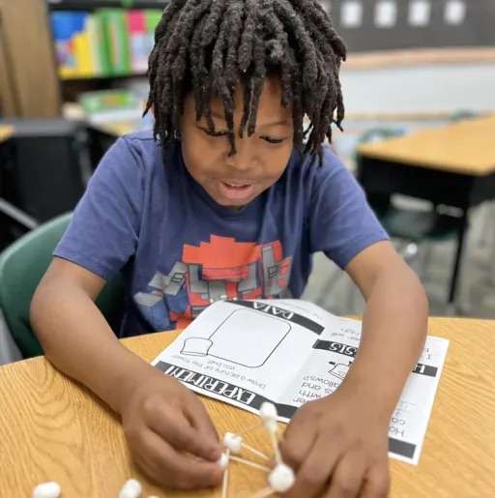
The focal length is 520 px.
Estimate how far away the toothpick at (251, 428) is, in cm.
54.1
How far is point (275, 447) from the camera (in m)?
0.470
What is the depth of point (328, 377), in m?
0.615
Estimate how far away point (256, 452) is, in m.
0.507
